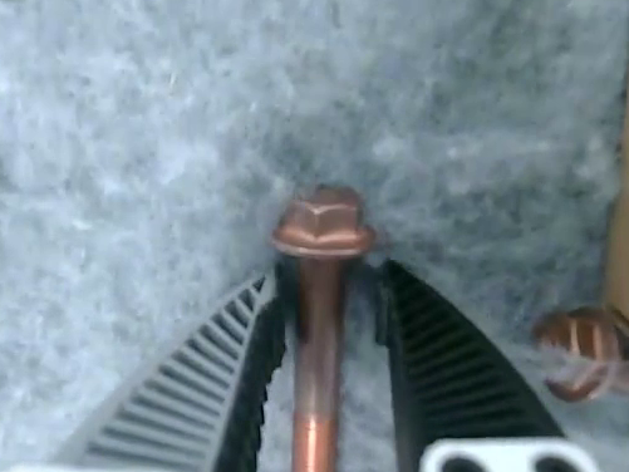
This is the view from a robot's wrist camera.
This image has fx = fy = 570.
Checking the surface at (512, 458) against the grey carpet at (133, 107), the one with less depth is the surface at (512, 458).
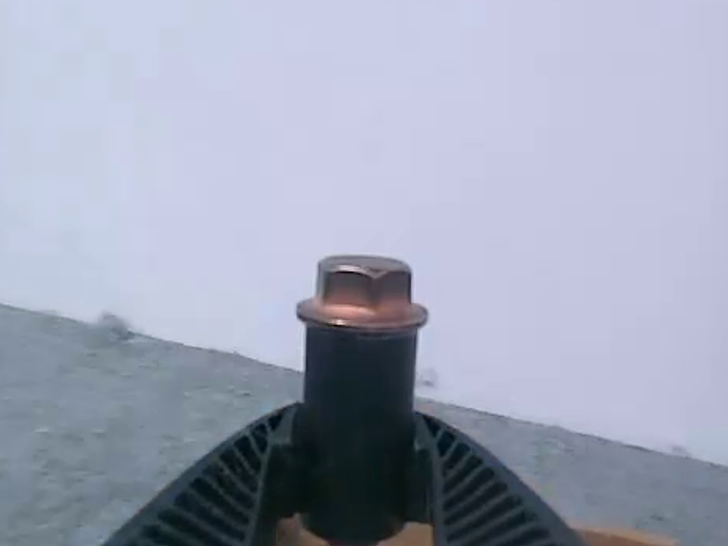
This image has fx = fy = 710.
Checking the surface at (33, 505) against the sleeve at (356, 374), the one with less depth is the sleeve at (356, 374).
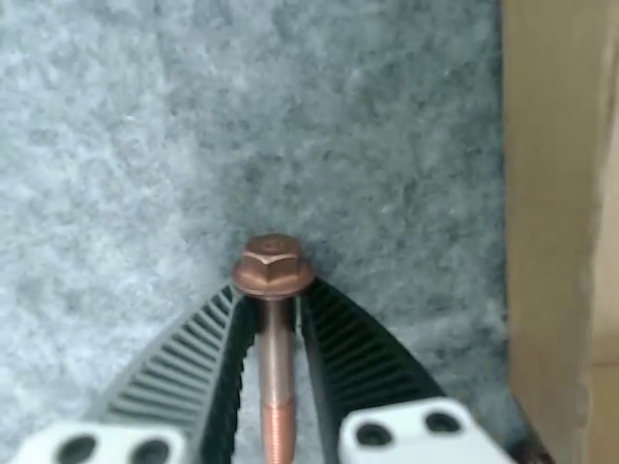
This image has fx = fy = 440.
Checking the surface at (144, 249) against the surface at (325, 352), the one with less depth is the surface at (325, 352).
